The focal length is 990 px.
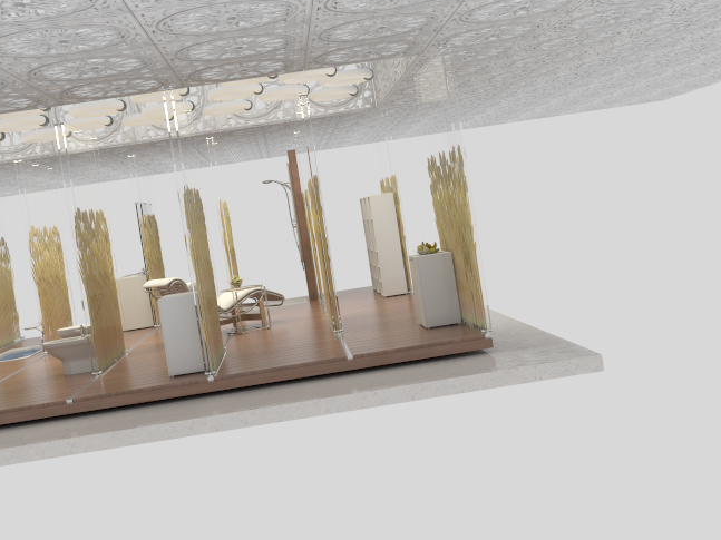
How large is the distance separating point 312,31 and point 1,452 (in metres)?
4.19

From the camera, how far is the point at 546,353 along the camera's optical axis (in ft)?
27.7

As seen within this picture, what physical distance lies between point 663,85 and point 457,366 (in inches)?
478

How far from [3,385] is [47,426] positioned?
2.24 metres

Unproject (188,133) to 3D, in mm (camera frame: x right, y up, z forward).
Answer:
(-1708, 1364, 9742)

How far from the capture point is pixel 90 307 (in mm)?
9937

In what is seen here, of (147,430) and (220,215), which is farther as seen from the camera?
(220,215)

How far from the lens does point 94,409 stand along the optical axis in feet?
28.3

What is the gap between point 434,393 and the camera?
26.0 feet

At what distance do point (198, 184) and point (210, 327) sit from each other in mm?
1822

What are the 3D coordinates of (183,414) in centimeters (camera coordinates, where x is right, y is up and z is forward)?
(-144, -117, 803)

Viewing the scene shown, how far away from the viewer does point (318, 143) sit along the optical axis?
65.7ft

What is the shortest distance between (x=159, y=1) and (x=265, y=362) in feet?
12.8

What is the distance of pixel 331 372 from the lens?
8.78 metres

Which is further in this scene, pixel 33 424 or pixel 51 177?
pixel 51 177

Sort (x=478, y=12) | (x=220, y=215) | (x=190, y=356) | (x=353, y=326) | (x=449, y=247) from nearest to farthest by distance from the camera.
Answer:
(x=478, y=12) < (x=190, y=356) < (x=449, y=247) < (x=353, y=326) < (x=220, y=215)

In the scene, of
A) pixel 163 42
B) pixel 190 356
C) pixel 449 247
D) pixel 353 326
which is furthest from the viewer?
pixel 353 326

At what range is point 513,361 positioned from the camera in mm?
8292

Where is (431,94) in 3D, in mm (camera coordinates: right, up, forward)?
(694, 1716, 9596)

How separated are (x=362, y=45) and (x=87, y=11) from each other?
3410 mm

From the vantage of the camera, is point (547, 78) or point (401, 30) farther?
point (547, 78)

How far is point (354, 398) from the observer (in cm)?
787

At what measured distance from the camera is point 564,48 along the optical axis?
11.5m
